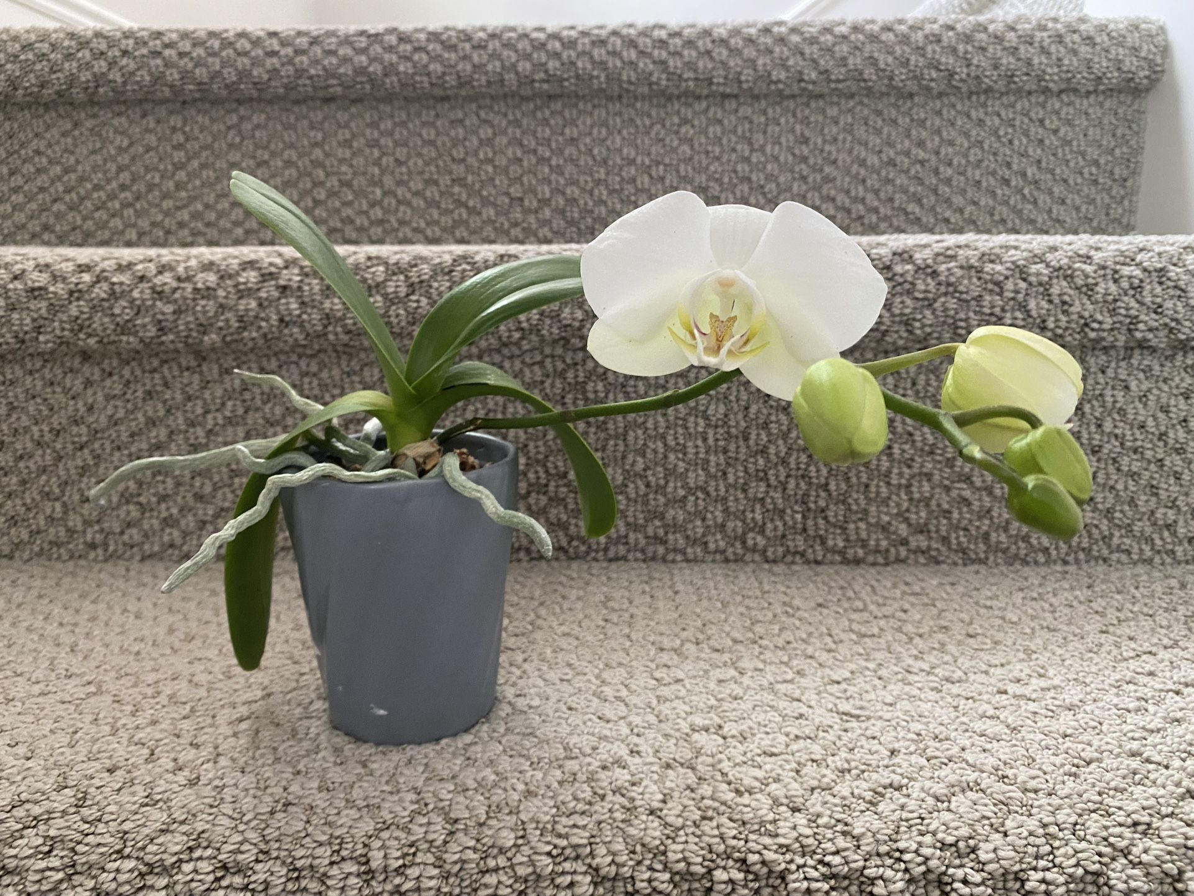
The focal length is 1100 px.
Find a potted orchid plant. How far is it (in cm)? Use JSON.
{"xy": [458, 481], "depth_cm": 41.6}
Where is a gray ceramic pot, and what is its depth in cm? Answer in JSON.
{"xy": [406, 596], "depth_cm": 43.2}
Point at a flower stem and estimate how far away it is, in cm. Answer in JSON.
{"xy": [594, 409], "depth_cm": 42.7}
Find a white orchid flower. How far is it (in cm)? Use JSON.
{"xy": [726, 292], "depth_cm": 37.5}
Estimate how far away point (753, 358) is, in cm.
37.4
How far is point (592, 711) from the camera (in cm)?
48.5
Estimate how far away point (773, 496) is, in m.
0.632
